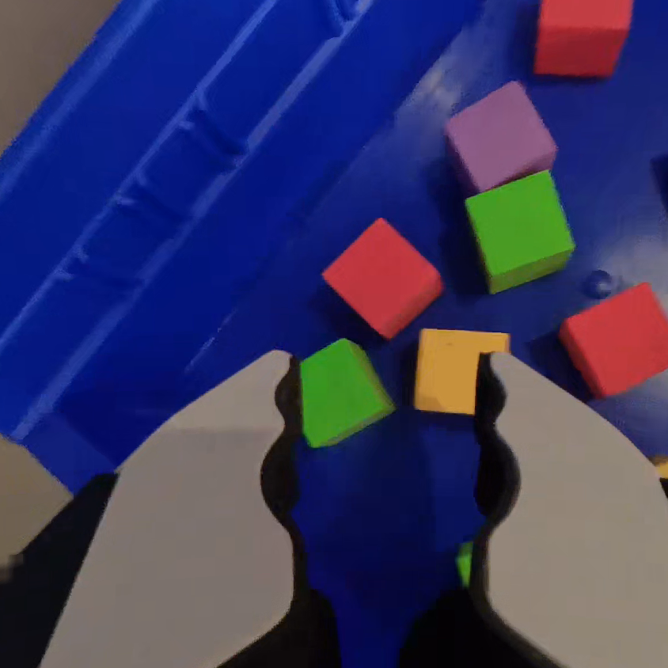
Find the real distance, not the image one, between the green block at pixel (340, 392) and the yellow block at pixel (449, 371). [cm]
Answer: Just about 3 cm.
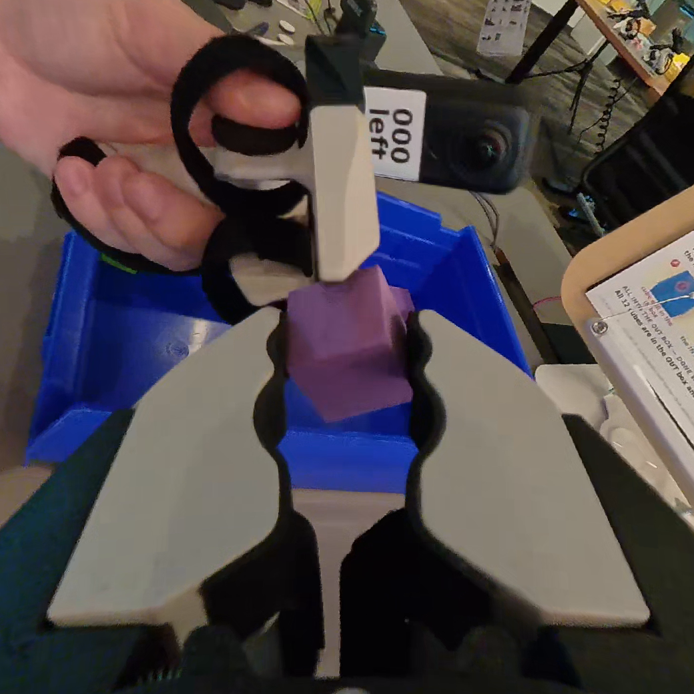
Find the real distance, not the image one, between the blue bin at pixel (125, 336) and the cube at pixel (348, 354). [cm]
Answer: Just about 27 cm.
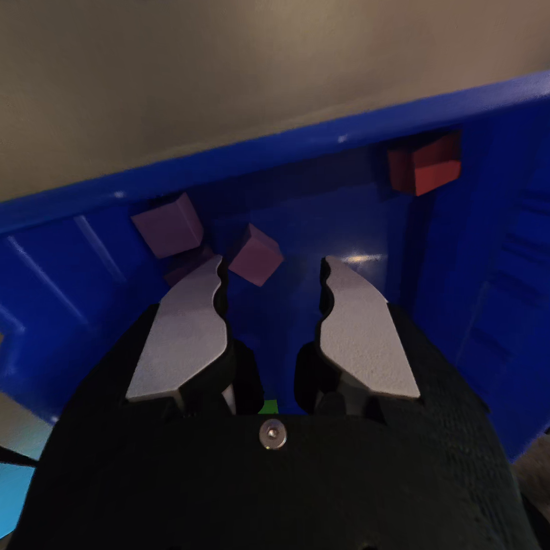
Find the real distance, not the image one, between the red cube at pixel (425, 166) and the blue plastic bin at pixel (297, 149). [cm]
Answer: Just about 12 cm.
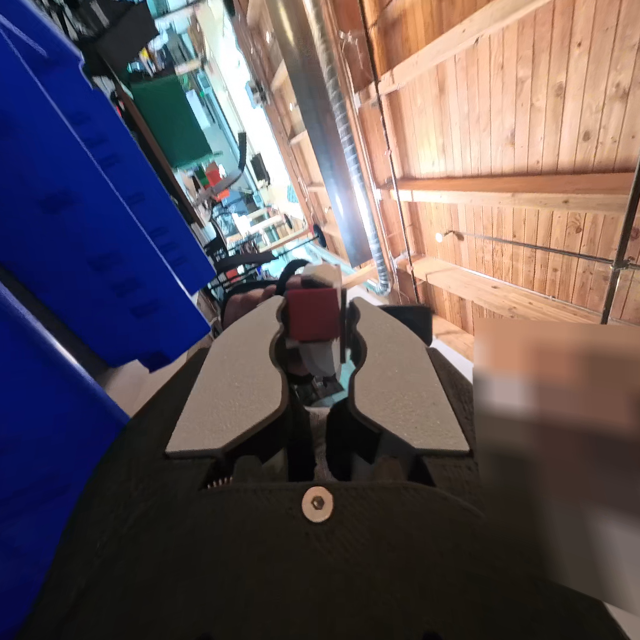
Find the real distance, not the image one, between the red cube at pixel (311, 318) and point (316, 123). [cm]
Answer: Just about 457 cm.
